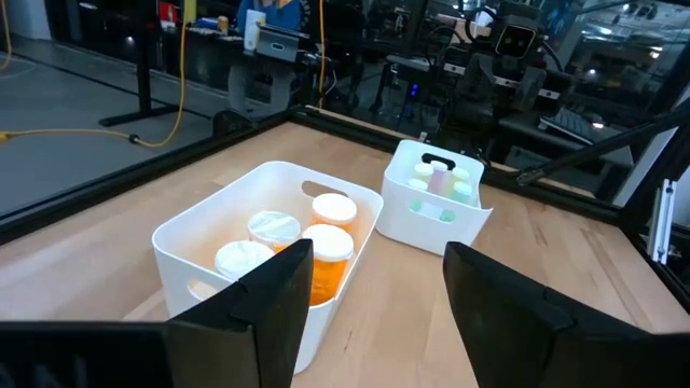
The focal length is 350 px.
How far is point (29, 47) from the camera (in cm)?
401.9
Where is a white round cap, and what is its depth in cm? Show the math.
Position in the image: (334, 206)
Edges: (316, 198), (353, 217)
Size in pixels = sqrt((353 - 316)^2 + (217 - 198)^2) = 42 px
Physical size ≈ 4.4 cm
Depth = focal length * physical size / size in pixels = 350 * 4.4 / 42 = 36.7 cm
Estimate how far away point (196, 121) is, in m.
3.177
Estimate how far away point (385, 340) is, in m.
0.318
